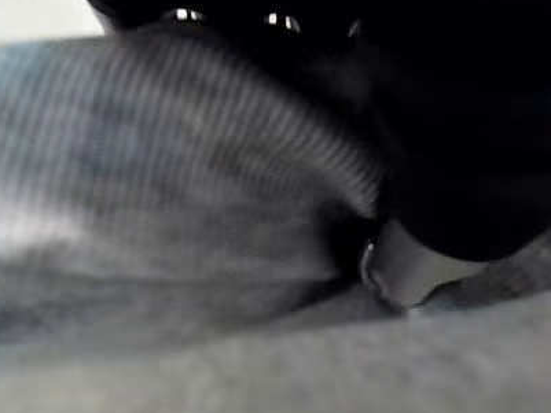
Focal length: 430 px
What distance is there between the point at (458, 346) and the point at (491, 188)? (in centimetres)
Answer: 4.9
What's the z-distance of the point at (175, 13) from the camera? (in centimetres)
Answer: 8.9
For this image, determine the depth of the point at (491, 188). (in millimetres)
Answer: 71
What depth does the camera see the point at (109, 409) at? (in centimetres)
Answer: 10.8
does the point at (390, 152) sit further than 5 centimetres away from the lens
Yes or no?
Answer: yes
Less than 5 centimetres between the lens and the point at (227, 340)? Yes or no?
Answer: no
